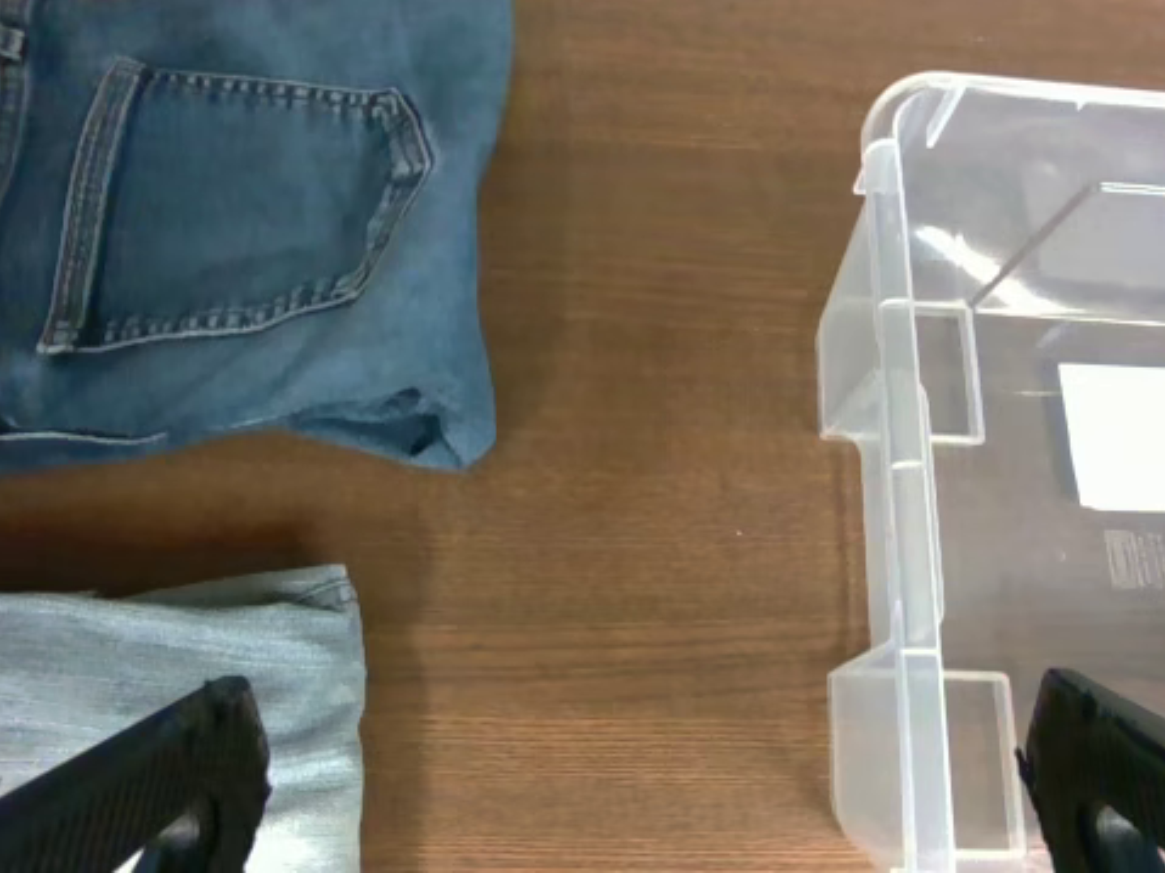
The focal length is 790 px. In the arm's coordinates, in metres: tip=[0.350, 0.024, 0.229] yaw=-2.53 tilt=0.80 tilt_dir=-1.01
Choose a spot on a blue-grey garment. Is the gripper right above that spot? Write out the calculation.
Blue-grey garment: at (178, 169)
Spot straight below the gripper: (623, 715)
Offset right in the image ≈ -0.201 m
Offset up in the image ≈ 0.222 m
Image right, in the arm's axes = (cos(yaw), sin(yaw)) = (cos(-2.53), sin(-2.53)) = (-0.819, -0.574)
Image up, in the arm's axes = (-sin(yaw), cos(yaw)) = (0.574, -0.819)
Move = offset right * image right + offset up * image up = -0.201 * (-0.819, -0.574) + 0.222 * (0.574, -0.819) = (0.292, -0.066) m
New position = tip + move = (0.350, 0.024) + (0.292, -0.066) = (0.642, -0.042) m
Length of the move = sqrt(0.292^2 + (-0.066)^2) = 0.299 m
Lined up (within 0.02 m)? 0.299 >= 0.02, so no
